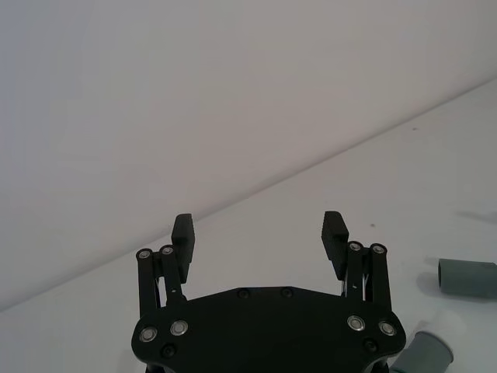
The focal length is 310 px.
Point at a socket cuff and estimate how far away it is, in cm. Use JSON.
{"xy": [466, 277], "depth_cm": 22.5}
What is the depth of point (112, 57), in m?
0.26
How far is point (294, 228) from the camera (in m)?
0.32
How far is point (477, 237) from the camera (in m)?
0.29
